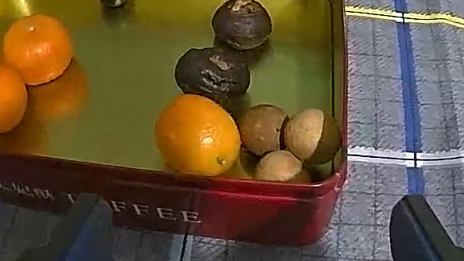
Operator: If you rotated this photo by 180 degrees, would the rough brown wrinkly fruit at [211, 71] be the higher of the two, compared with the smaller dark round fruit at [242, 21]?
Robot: yes
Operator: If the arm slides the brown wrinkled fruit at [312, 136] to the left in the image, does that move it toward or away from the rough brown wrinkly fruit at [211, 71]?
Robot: toward
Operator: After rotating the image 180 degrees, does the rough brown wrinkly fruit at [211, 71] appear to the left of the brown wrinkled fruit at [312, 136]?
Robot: no
